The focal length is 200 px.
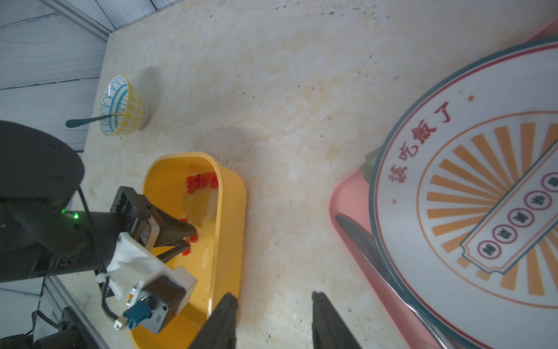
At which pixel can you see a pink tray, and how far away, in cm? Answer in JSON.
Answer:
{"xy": [347, 193], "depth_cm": 21.0}

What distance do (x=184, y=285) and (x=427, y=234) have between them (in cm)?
22.0

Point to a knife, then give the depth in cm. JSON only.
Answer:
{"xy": [356, 235], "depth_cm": 20.0}

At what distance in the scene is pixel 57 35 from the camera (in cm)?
54.8

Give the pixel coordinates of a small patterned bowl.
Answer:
(123, 105)

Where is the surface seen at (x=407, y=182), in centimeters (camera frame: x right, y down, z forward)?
(11.4, -0.2, 16.9)

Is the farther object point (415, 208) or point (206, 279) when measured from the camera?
point (206, 279)

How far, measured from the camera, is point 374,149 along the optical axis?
8.16 inches

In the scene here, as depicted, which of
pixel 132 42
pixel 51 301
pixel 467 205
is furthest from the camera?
pixel 51 301

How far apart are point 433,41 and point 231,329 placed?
282mm

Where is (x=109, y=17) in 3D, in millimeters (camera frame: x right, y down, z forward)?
(-473, -448, 560)

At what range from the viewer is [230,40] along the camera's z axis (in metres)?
0.338

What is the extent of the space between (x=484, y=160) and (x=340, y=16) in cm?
21.8

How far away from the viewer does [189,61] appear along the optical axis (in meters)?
0.388

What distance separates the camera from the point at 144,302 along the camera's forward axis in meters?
0.167

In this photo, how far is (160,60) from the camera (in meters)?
0.443

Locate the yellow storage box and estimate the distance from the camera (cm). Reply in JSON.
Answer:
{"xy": [230, 211], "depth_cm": 22.7}

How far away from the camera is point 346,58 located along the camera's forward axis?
0.773 ft

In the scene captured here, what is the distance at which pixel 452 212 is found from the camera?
0.158 metres

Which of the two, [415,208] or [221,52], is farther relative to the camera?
[221,52]

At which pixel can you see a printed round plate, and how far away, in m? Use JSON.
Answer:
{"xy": [468, 181], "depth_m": 0.155}

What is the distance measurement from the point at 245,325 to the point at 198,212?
169 millimetres
